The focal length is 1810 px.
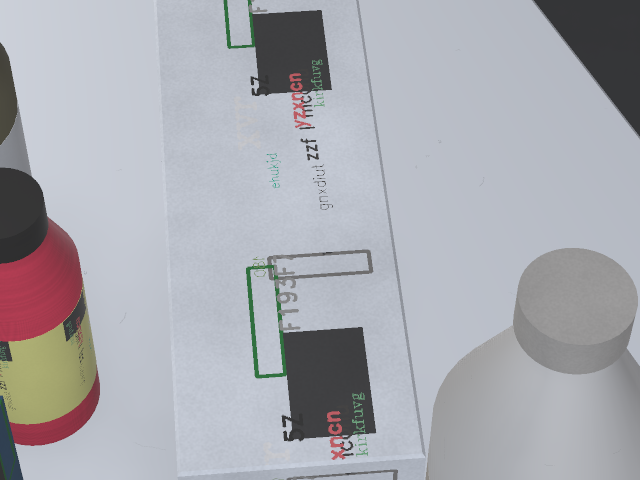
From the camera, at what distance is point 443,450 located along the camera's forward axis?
493mm

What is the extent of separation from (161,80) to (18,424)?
0.668ft

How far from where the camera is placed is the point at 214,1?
0.512 metres

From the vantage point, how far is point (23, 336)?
0.609m

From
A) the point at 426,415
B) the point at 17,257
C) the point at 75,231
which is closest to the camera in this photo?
the point at 17,257

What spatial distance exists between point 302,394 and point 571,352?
0.224 ft

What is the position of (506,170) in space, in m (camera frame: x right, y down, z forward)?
(0.077, -0.029, 0.745)

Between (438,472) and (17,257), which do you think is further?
(17,257)

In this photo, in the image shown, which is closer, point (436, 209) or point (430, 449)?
point (430, 449)

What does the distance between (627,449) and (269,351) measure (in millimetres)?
104

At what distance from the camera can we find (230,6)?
0.511 meters

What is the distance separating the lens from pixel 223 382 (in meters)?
0.434

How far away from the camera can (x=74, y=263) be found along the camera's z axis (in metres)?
0.613

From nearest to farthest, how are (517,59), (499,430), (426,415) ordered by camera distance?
(499,430)
(426,415)
(517,59)

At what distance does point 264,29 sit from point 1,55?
0.454 ft

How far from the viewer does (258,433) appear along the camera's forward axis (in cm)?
42.5

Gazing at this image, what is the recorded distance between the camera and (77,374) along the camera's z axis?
2.112ft

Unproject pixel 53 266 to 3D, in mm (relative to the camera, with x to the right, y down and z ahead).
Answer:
(-89, 9, 602)

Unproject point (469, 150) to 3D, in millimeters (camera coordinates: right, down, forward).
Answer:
(62, -37, 751)

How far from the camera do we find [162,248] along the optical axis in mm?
719

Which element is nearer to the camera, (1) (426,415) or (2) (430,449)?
(2) (430,449)

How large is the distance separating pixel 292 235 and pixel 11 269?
16.2cm

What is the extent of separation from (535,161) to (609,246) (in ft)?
0.169
